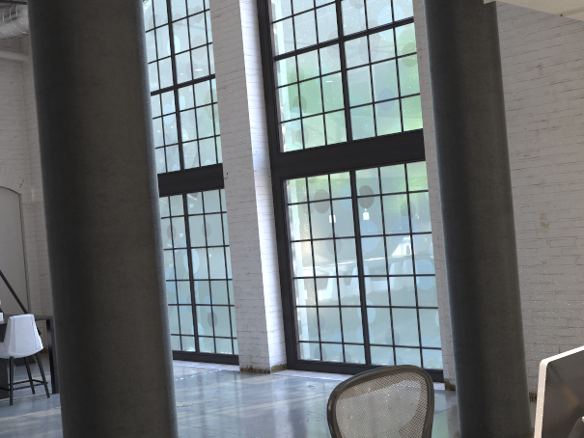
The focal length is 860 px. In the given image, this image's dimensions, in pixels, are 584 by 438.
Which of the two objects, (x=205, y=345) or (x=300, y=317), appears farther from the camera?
(x=205, y=345)

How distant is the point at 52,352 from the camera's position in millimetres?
9803

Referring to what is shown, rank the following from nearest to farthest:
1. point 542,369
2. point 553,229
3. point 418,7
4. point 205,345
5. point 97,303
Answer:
point 542,369, point 97,303, point 553,229, point 418,7, point 205,345

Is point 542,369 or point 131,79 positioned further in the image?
point 131,79

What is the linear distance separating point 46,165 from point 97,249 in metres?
0.46

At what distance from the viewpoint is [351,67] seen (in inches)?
357

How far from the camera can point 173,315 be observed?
1169 centimetres

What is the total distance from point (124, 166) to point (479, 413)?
3376 mm

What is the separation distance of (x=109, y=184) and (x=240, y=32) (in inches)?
248

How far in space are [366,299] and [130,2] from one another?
18.5ft

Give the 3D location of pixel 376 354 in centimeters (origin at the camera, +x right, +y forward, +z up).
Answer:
(90, 904, -144)

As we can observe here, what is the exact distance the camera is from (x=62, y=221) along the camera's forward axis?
3.91 meters

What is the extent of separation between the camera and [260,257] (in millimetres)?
9836

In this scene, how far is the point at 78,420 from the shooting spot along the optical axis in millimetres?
3906

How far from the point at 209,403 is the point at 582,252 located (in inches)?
151

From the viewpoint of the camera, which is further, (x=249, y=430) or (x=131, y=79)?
(x=249, y=430)

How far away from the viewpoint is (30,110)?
13598mm

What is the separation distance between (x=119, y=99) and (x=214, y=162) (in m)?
6.93

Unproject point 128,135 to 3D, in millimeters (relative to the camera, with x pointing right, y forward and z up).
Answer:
(-740, 3952, 380)

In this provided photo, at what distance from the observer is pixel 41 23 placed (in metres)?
3.94

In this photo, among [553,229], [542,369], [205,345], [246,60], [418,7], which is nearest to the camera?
[542,369]

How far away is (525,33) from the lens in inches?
282

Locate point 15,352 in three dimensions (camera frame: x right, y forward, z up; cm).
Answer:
(-295, 939, -143)
